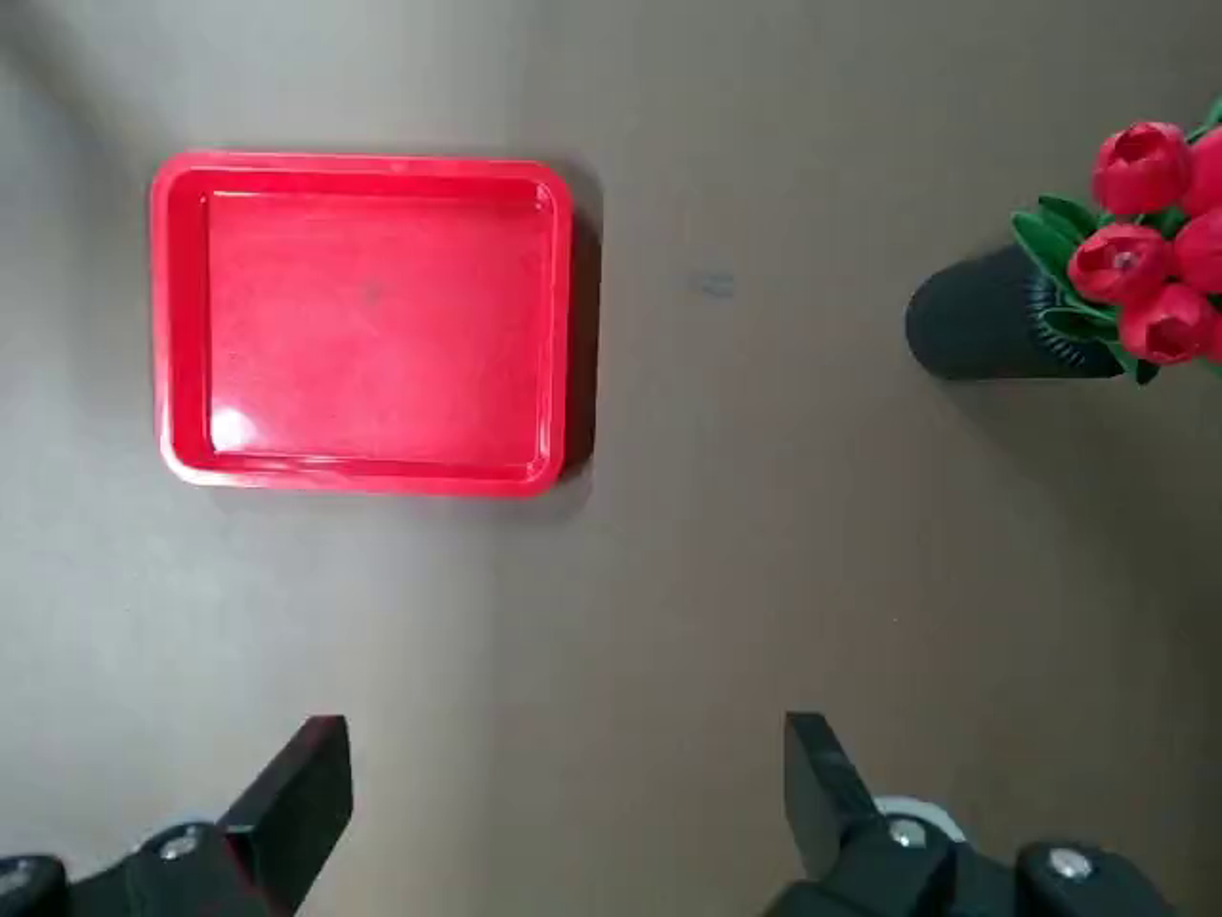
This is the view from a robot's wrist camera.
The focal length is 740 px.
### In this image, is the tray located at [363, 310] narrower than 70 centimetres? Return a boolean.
true

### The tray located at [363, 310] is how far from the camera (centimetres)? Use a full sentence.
Along the camera's viewing axis, the tray located at [363, 310] is 61.2 centimetres out.

